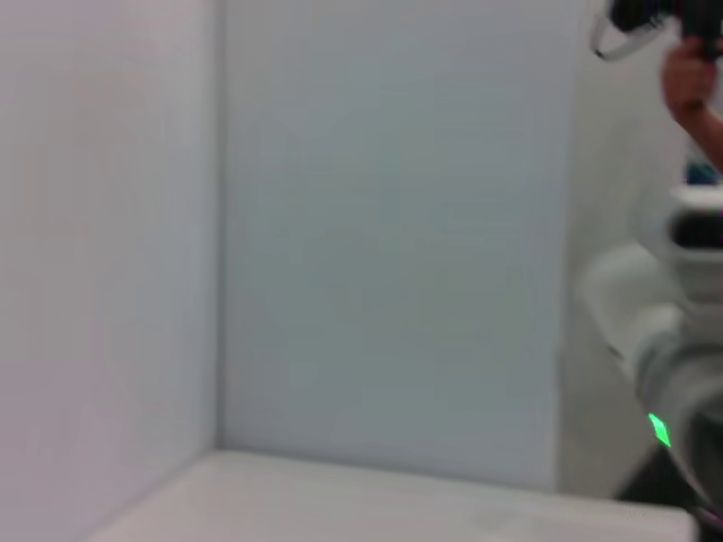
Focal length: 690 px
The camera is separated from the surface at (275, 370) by 84.0 centimeters.
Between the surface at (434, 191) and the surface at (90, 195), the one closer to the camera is the surface at (90, 195).
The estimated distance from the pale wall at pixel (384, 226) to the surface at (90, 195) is 32.9 centimeters.
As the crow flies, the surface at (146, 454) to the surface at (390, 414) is 27.4 centimeters.
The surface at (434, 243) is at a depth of 78.5 centimeters.
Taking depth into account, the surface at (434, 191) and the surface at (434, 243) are 5.9 centimeters apart.
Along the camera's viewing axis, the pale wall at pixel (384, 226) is 79.7 centimeters out.
